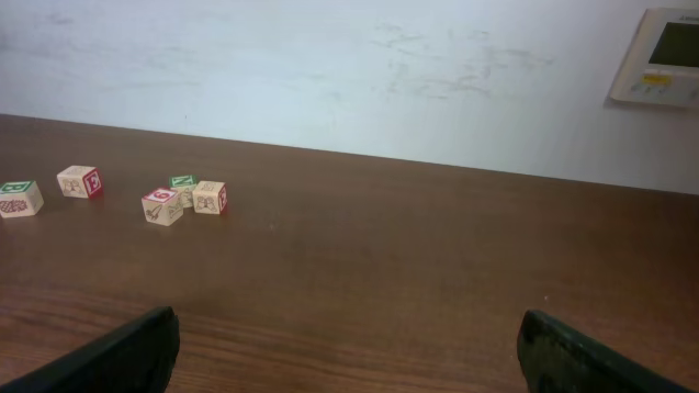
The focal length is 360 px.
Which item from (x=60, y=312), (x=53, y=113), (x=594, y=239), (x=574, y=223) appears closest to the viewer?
(x=60, y=312)

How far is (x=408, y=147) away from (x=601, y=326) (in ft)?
1.24

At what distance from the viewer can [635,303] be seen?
36.0 centimetres

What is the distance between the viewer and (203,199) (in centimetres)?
42.0

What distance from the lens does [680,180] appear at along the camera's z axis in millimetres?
596

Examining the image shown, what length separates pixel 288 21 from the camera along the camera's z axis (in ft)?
1.75

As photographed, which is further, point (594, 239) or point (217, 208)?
point (594, 239)

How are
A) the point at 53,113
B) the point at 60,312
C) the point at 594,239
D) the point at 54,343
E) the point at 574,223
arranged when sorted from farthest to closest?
the point at 53,113 > the point at 574,223 > the point at 594,239 > the point at 60,312 > the point at 54,343

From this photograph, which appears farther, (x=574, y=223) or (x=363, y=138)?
(x=363, y=138)

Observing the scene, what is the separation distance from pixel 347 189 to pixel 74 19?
521mm

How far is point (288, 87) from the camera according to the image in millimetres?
584

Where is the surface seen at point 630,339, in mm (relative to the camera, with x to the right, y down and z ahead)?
(252, 128, 318)

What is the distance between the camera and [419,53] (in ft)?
1.76

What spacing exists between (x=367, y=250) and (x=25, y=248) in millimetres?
348

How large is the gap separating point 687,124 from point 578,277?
0.37 m

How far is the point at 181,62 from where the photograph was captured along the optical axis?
58.0 centimetres

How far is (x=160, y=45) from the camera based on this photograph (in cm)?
57.0

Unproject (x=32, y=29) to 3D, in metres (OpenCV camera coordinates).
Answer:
(-0.523, -0.276, 0.578)

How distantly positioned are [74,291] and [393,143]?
47.5 cm

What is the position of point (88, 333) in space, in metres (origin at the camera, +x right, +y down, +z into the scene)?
(-0.206, 0.108, 0.277)

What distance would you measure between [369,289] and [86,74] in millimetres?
620

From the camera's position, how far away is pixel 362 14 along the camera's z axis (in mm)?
519
